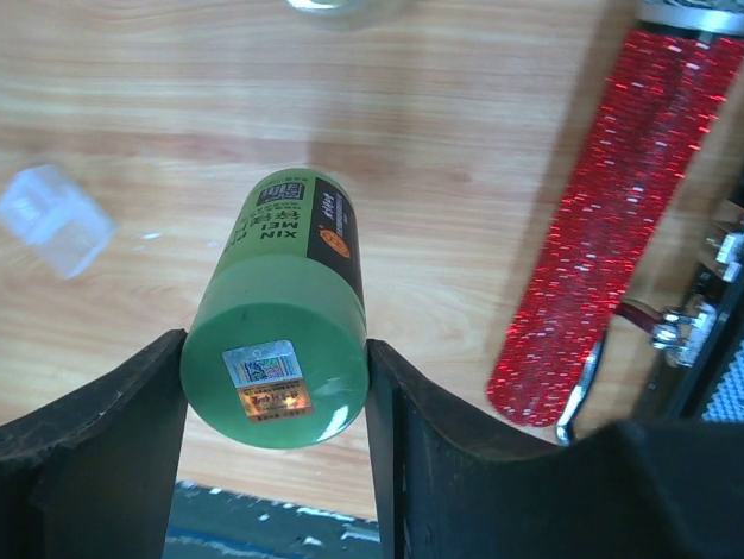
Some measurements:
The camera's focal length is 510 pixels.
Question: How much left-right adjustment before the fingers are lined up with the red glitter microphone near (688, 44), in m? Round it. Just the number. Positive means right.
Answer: 0.14

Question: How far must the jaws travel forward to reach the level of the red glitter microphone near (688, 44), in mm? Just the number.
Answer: 90

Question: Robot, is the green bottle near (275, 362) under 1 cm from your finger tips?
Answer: nope

